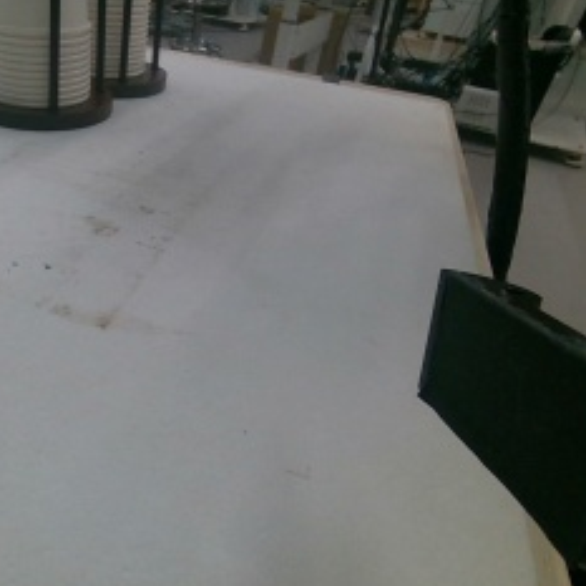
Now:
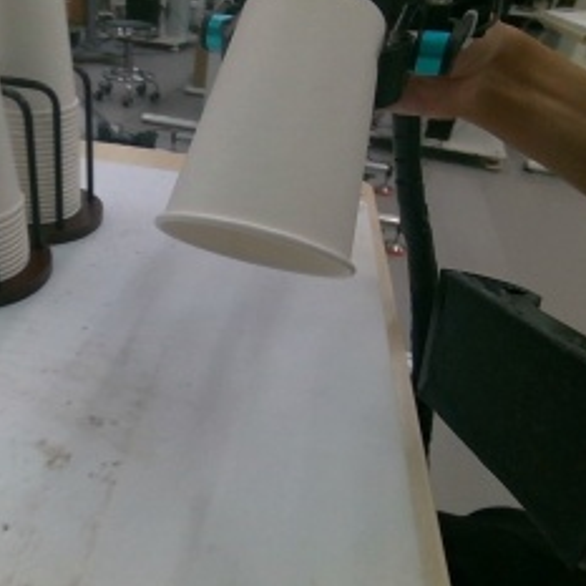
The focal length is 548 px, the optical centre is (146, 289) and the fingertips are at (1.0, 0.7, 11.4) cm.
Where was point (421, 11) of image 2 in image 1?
out of view
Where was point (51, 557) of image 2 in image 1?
[92, 290]
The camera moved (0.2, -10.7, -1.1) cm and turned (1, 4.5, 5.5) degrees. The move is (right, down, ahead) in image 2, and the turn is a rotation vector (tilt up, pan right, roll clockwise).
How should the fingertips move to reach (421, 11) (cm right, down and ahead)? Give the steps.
Match in image 1: out of view, so can't triangulate
Depth: about 20.4 cm
Right of the camera: about 10.4 cm
Down from the camera: about -10.5 cm
Offset = (right, down, depth) - fingertips = (10.4, -10.5, 20.4) - (1.0, 0.7, 11.4) = (9.4, -11.2, 9.0) cm
Between the fingers? no
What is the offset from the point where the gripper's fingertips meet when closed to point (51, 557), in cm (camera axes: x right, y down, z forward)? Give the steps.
Match in image 1: (92, 290)
Lens distortion: small
With the camera's turn undone = (92, 290) rotated by (-1, -4.5, -5.5) degrees = (49, 307)
Shift in y = 307 - 557 = -250 px
Pixels from centre = 307 - 289 = 18 px
Depth = (focal length * move down - pixels from centre * move ahead) / shift = (548 * (-10.7) - 18 * (-1.1)) / (-250) = (-5863.6 - (-19.8)) / (-250) = -5843.8 / (-250) = 23.4 cm
Right of the camera = (x - centre x) * depth / focal length = (51 - 146) * 23.4 / 548 = -4.1 cm
Down from the camera = (y - centre y) * depth / focal length = (557 - 289) * 23.4 / 548 = 11.4 cm
Offset = (right, down, depth) - fingertips = (-4.1, 11.4, 23.4) - (1.0, 0.7, 11.4) = (-5.1, 10.7, 12.0) cm
Between the fingers? no
